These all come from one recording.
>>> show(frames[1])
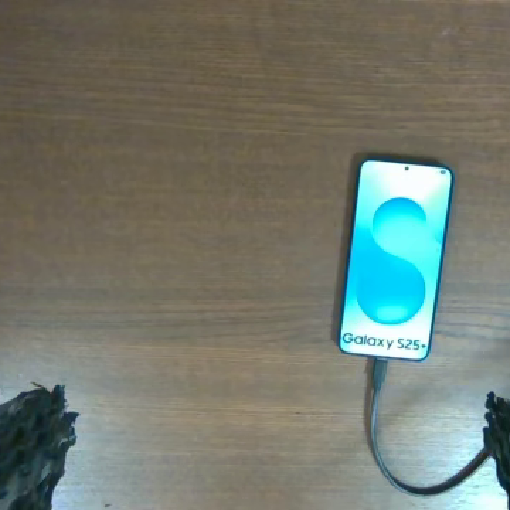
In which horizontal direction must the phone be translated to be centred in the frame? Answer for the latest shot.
left

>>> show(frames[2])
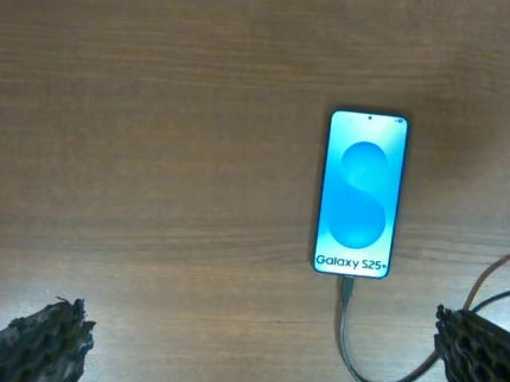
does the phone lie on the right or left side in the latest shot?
right

